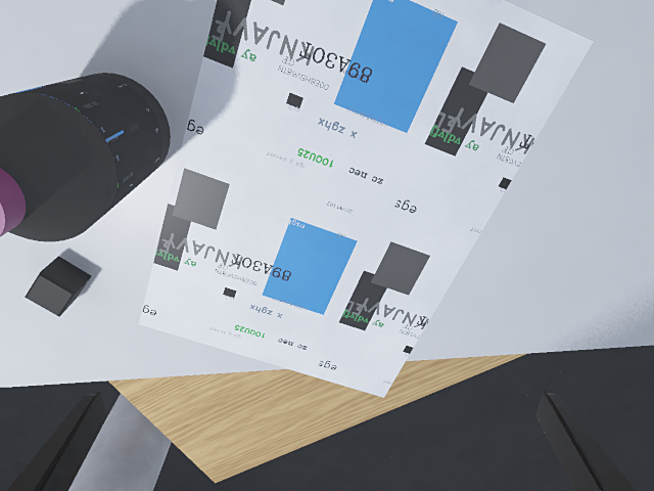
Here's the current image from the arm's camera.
Which one is deeper in the image, the block at column 57, row 285 or the bottle at column 76, row 152?
Answer: the block
distance from camera to the spot at pixel column 617, row 338 (mm)? A rough figure will do. Don't use digits.
Answer: three hundred sixty-one millimetres
Depth to the spot at pixel column 259, row 474, please. Use mm. A rough figure will do. Don't use digits.
Answer: one thousand three hundred sixty-six millimetres
What's the camera depth reading for the spot at pixel column 147, row 335 (mm)? A rough figure will do. Don't use digits.
Answer: three hundred sixty-three millimetres
